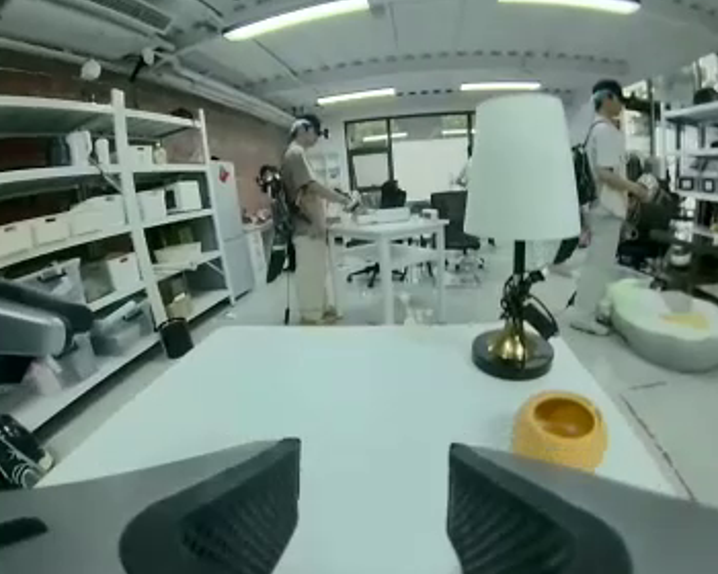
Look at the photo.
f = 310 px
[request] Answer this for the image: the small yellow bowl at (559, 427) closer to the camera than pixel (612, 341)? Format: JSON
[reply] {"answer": true}
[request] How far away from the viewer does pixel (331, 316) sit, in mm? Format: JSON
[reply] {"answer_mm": 2458}
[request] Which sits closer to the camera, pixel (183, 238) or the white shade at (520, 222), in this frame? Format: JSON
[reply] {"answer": "white shade at (520, 222)"}
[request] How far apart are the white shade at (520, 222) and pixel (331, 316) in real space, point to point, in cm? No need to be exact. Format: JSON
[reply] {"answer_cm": 219}
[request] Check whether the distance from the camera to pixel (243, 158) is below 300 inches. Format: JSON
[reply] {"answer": true}
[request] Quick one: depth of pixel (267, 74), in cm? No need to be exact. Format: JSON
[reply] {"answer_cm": 370}
